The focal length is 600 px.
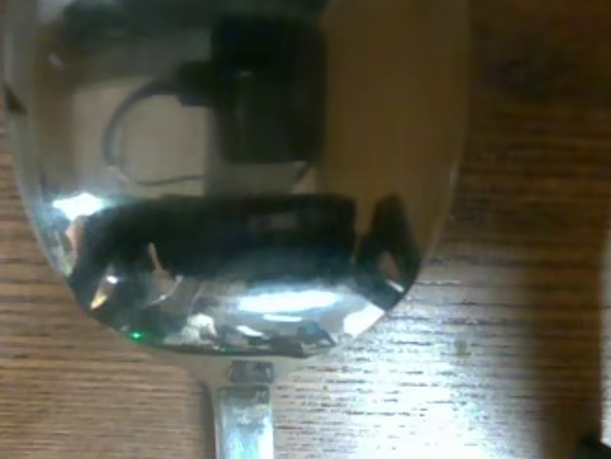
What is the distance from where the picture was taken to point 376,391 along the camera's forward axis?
88mm

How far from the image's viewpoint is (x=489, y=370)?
0.286ft

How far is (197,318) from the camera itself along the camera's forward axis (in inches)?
2.56

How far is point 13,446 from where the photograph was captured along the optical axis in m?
0.09

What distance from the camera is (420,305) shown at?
0.08m

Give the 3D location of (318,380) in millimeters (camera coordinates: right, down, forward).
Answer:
(2, 22, 87)

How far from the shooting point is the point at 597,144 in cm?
7.1

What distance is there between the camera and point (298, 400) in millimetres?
89

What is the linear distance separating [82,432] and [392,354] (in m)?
0.05

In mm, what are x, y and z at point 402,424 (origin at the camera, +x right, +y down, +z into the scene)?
(15, 30, 92)

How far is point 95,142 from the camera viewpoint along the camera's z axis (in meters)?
0.06

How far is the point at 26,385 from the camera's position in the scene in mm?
85

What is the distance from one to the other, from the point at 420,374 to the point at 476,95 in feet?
0.13

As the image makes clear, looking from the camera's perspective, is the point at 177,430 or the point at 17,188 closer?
the point at 17,188

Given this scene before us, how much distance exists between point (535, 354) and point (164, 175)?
58 mm

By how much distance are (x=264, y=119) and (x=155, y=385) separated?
0.05m

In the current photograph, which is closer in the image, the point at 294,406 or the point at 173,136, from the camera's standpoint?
the point at 173,136

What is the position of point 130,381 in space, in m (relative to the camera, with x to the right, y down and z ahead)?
(-0.025, 0.022, 0.086)

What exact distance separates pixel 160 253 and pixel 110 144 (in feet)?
0.04

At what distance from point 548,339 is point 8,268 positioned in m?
0.07
